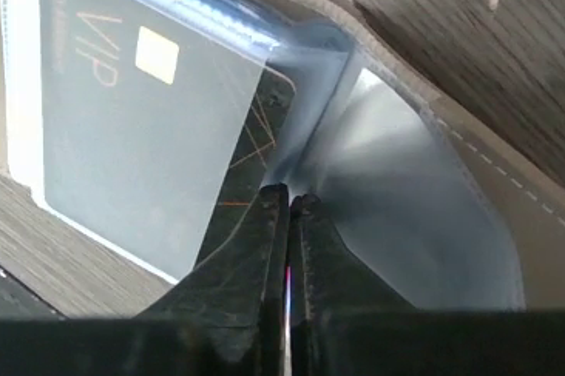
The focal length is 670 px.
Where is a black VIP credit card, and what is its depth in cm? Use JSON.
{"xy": [162, 127], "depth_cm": 14.0}
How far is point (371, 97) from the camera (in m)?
0.126
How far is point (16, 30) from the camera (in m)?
0.141
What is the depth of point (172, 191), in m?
0.153
